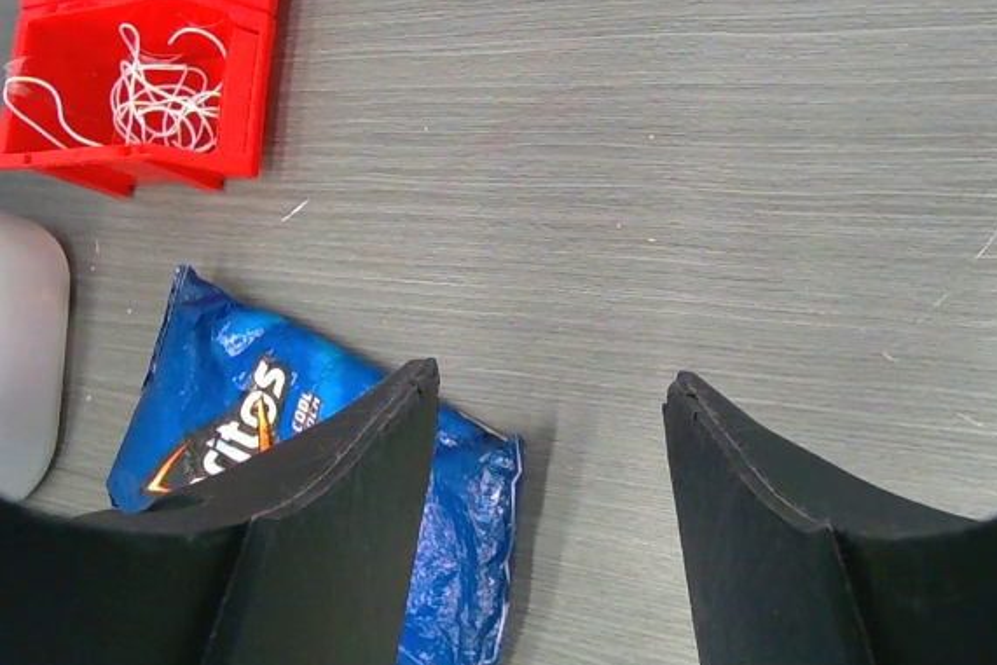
**The blue chip bag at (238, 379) within 200mm of the fingers' ends?
a. Yes
b. No**
b

